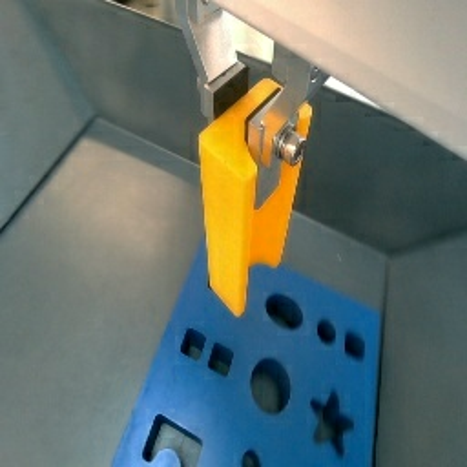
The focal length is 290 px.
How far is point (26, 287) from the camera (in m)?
0.37
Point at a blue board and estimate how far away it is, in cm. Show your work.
Pixel: (292, 380)
Endpoints: (156, 357), (376, 369)
Apparent size = sqrt((376 - 156)^2 + (369 - 357)^2) = 220 px
Physical size ≈ 24.0 cm
Depth = focal length * physical size / apparent size = 290 * 24.0 / 220 = 31.6 cm
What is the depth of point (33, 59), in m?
0.44
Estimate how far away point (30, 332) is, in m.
0.35
